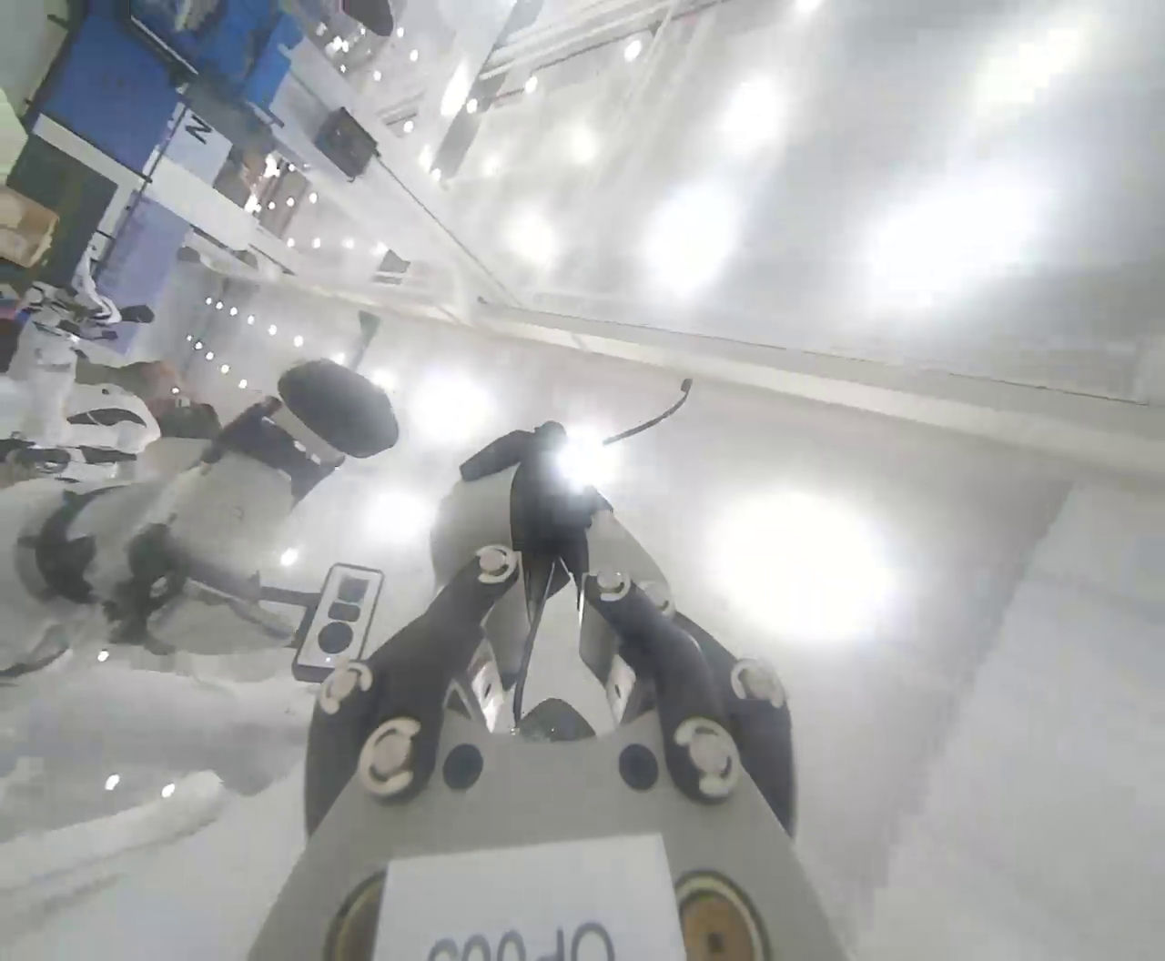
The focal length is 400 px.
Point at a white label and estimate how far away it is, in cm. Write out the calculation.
Pixel: (576, 899)
Edges: (383, 898), (674, 898)
Apparent size = 674 − 383 = 291 px
True size ≈ 3.6 cm
Depth = focal length × true size / apparent size = 400 × 3.6 / 291 = 4.9 cm
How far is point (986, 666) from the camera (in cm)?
137.9
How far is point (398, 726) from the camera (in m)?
0.066
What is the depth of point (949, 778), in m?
1.307
